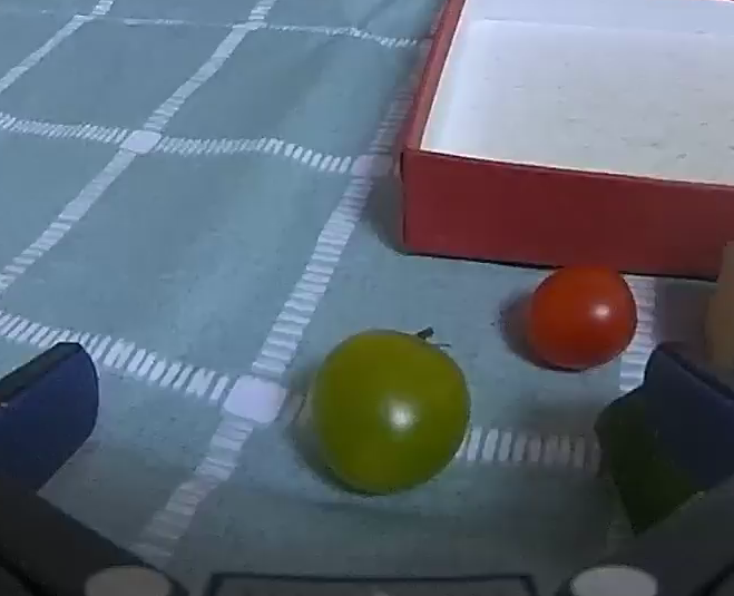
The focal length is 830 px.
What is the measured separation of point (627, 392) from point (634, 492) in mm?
28

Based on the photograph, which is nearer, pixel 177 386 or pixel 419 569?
pixel 419 569

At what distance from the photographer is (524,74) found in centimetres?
31.8

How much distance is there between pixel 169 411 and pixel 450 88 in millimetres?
173

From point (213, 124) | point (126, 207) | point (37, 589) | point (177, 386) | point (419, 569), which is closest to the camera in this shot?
point (37, 589)

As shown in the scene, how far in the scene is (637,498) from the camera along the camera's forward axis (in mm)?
164

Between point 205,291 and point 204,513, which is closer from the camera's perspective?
point 204,513

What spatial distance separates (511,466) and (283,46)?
9.22 inches

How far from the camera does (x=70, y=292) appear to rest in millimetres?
227

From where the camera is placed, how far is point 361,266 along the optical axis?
0.235m

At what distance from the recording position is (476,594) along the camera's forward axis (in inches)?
2.63

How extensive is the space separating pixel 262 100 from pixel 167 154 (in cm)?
4.9

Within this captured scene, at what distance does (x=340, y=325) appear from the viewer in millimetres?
217

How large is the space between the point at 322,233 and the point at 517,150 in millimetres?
77

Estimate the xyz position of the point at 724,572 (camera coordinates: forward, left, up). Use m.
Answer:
(0.067, -0.031, -0.026)

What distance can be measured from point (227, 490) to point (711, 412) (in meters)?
0.103

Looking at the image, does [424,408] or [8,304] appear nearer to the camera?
[424,408]

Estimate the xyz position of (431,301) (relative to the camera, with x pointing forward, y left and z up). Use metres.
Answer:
(0.223, -0.017, -0.001)

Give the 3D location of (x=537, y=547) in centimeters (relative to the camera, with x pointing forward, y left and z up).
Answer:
(16.2, -3.4, -5.2)

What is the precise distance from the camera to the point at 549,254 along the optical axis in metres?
0.224

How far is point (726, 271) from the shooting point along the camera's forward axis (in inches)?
7.56

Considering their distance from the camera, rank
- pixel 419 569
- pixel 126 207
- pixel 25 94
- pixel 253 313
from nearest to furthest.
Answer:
pixel 419 569
pixel 253 313
pixel 126 207
pixel 25 94

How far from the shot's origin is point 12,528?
0.072 metres
